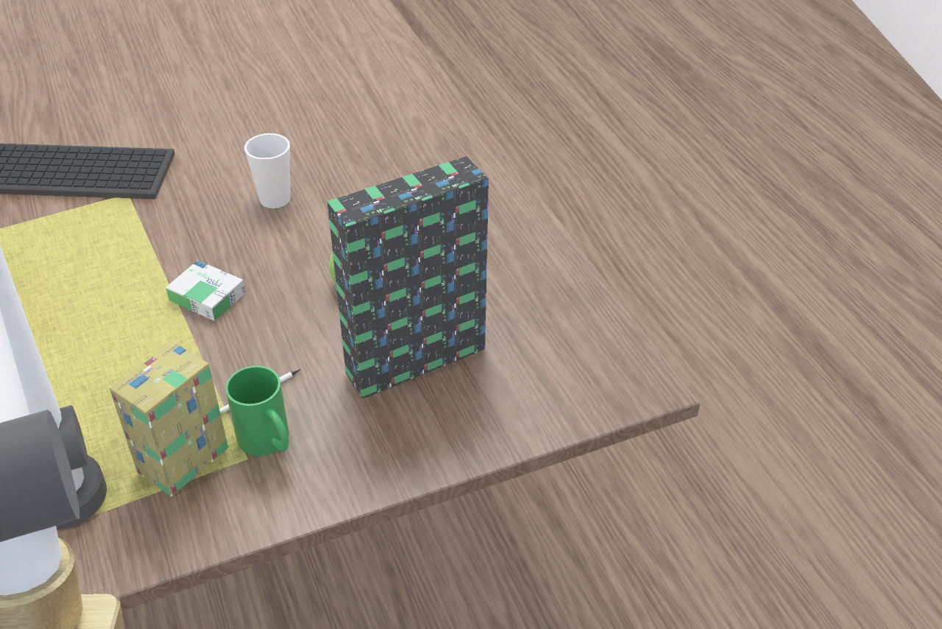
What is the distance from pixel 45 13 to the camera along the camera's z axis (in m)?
2.256

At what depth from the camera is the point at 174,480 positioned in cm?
134.1

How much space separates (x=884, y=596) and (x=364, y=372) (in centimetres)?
127.0

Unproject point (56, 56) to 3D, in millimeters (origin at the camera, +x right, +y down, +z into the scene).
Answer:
(-823, -512, 2130)

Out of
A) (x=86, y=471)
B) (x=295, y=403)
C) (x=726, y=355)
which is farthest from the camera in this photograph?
(x=726, y=355)

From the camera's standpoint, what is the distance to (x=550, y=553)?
2188 mm

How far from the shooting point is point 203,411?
1330mm

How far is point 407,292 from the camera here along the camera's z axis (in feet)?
4.549

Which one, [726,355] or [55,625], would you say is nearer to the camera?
[55,625]

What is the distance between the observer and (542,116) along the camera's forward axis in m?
3.355

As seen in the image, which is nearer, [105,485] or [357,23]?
[105,485]

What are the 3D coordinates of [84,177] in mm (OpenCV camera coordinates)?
(-653, -232, 1811)

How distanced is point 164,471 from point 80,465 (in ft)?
0.324

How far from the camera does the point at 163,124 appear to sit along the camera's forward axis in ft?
6.419

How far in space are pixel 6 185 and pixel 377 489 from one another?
904 mm

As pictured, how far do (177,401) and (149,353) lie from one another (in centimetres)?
28.0

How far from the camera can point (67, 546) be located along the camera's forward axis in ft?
2.468

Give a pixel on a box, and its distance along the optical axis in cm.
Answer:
(411,273), 137.0 cm
